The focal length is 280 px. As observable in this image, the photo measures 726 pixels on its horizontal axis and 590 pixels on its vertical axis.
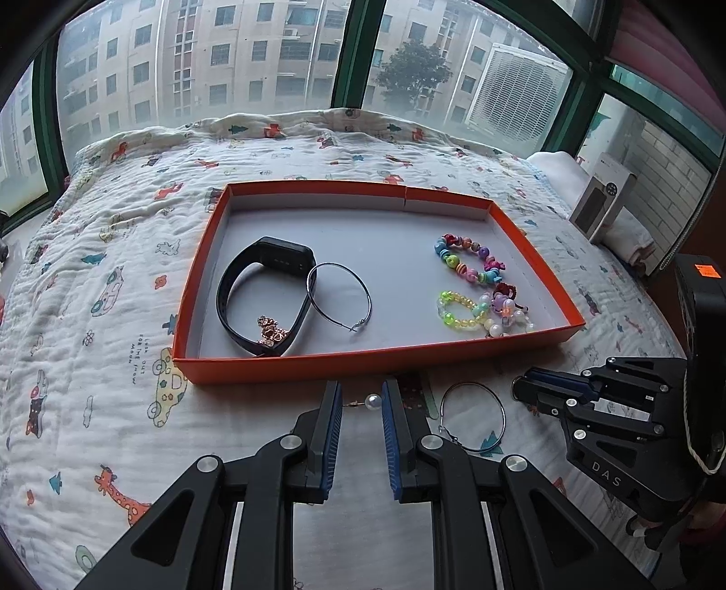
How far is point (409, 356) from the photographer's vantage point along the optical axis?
0.150 meters

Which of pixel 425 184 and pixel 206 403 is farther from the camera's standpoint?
pixel 425 184

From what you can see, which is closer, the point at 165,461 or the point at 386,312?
the point at 165,461

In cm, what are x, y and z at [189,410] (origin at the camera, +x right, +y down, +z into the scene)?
(-9.8, 5.4, 12.8)

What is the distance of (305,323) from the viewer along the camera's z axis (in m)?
0.178

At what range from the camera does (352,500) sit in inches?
4.65

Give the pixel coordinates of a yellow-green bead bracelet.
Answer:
(458, 311)

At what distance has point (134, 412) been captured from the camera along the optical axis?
0.383 feet

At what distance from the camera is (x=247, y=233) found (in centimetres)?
22.5

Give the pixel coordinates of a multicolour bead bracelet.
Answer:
(470, 261)

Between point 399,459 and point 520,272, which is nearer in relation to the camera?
point 399,459

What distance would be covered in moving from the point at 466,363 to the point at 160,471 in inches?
8.00

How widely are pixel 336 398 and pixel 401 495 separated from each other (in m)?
0.050

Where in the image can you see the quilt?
(114, 254)

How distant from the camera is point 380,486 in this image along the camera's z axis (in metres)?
0.125

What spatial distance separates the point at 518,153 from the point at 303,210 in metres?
0.689

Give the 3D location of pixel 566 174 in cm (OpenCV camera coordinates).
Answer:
(49.6, -34.7, 48.2)

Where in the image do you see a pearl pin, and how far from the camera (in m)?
[373, 400], 0.145 m

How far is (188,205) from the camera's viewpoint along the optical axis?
9.31 inches

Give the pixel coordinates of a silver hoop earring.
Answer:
(338,294)

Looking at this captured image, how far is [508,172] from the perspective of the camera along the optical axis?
1.619 feet

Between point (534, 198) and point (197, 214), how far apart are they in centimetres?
56.2

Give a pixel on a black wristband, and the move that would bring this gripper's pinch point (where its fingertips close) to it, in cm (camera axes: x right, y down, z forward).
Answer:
[254,295], offset (-7.6, -4.9, 5.4)
